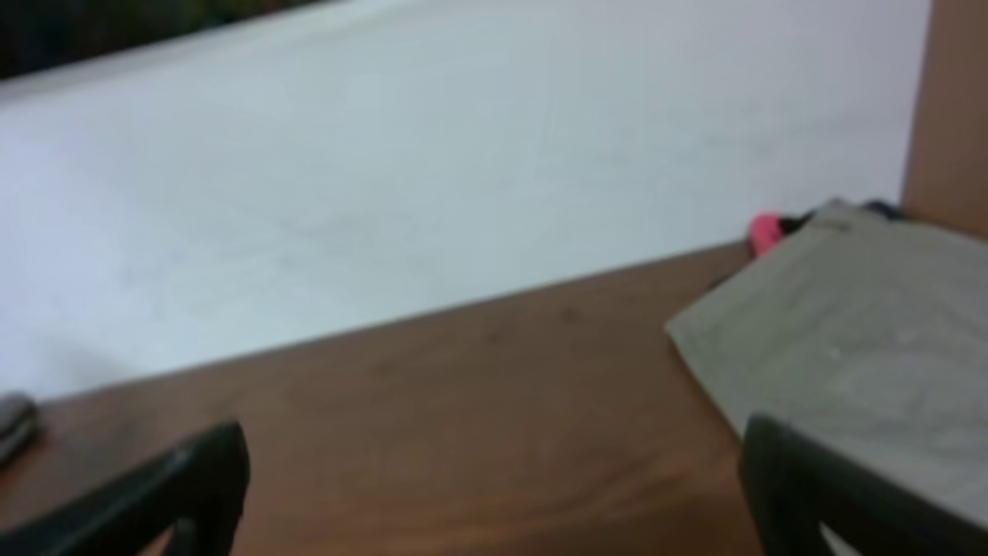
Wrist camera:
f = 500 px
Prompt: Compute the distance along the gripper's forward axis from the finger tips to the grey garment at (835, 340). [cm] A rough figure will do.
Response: ~28 cm

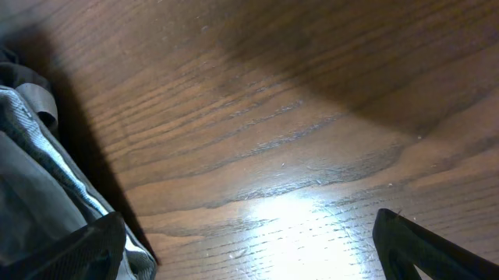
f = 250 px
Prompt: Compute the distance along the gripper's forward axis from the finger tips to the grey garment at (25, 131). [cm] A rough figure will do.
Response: ~9 cm

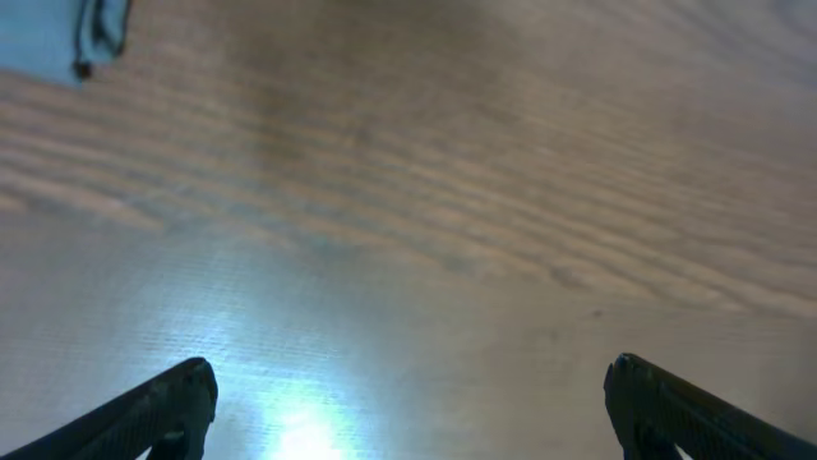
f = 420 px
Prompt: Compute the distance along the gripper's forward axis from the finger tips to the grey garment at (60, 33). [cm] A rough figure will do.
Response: ~14 cm

